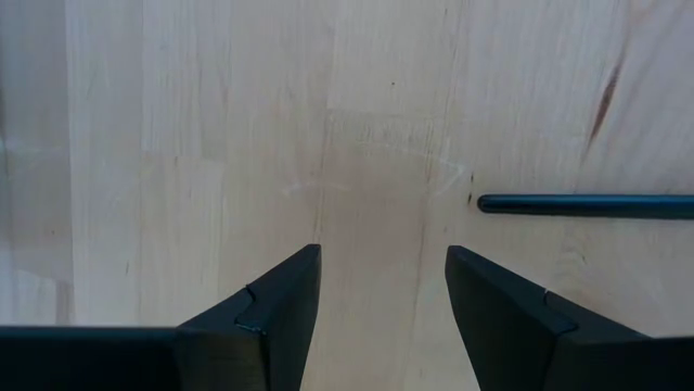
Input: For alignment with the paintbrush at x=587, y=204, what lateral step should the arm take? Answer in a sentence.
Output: The left/right gap between the gripper fingers and the paintbrush at x=587, y=204 measures 0.071 meters right.
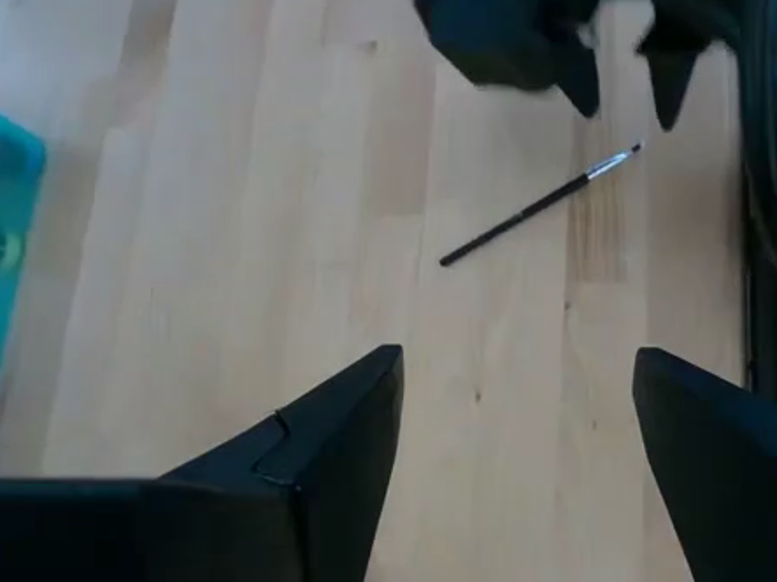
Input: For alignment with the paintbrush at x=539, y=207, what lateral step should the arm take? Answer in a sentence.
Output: The left/right gap between the gripper fingers and the paintbrush at x=539, y=207 measures 0.035 meters right.
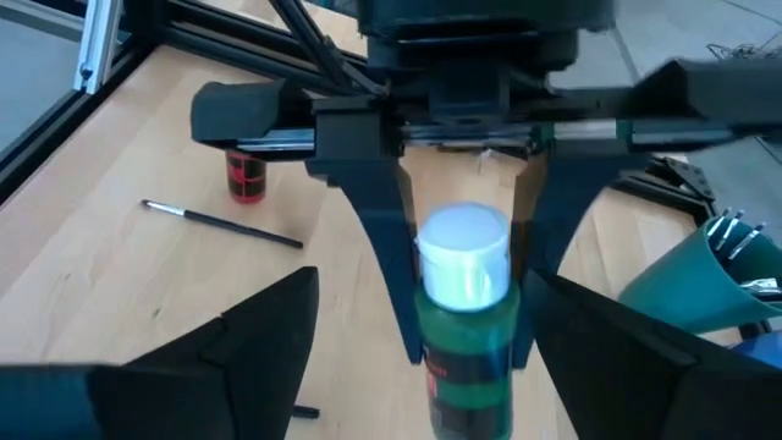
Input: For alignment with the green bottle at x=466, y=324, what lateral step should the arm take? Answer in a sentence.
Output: The left/right gap between the gripper fingers and the green bottle at x=466, y=324 measures 0.012 meters right.
